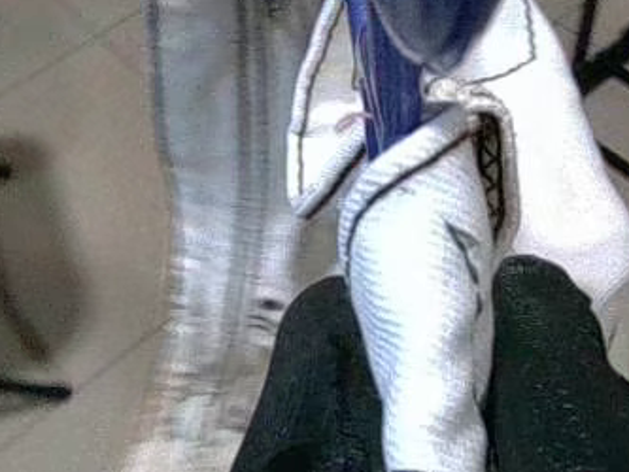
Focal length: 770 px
Camera-wise, the spot at pixel <84, 333> or the spot at pixel <439, 380>, which is closer?
Going with the spot at pixel <439, 380>.

Which of the two, the spot at pixel <112, 303> or the spot at pixel <365, 455>, is further from the camera?
The spot at pixel <112, 303> sits farther back.

Tell me how far into the scene the spot at pixel <461, 404> sits, measured from the camera.
About 0.062 m from the camera.

What distance is the spot at pixel <420, 125> from the camera at?
That's 0.071 m.

How far is the spot at pixel <461, 404> from the spot at pixel <439, 380>?
My estimate is 0.003 m.

